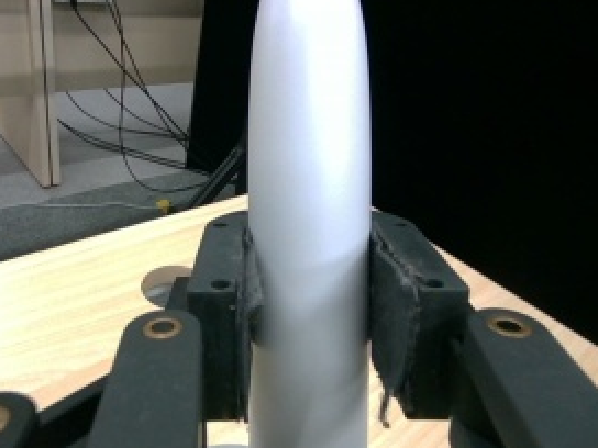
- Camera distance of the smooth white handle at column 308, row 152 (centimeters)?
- The smooth white handle at column 308, row 152 is at a depth of 8.8 centimeters.
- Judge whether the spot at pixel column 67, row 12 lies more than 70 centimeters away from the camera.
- yes
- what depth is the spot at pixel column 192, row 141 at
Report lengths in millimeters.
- The spot at pixel column 192, row 141 lies at roughly 1524 millimeters from the camera.
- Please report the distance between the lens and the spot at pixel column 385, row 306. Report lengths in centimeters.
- Measured from the camera, the spot at pixel column 385, row 306 is 8.6 centimeters away.
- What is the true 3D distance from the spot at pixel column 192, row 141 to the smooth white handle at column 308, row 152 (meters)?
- From the spot at pixel column 192, row 141 to the smooth white handle at column 308, row 152 it is 1.500 meters.
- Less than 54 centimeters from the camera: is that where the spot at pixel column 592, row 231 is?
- no
